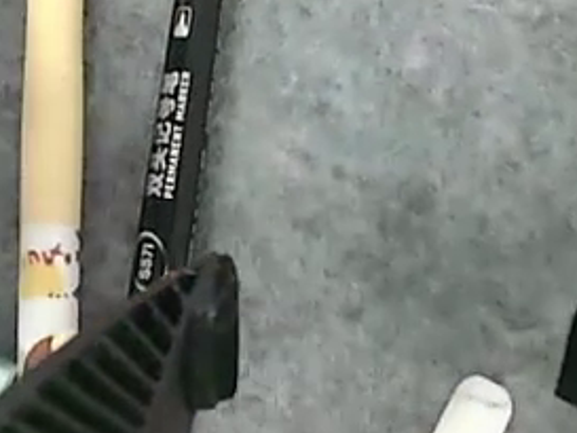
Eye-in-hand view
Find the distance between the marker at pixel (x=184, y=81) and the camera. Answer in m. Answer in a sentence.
The depth is 0.180 m.
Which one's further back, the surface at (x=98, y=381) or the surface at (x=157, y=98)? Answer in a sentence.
It's the surface at (x=157, y=98).
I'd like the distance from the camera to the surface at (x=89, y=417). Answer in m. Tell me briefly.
Maybe 0.101 m.
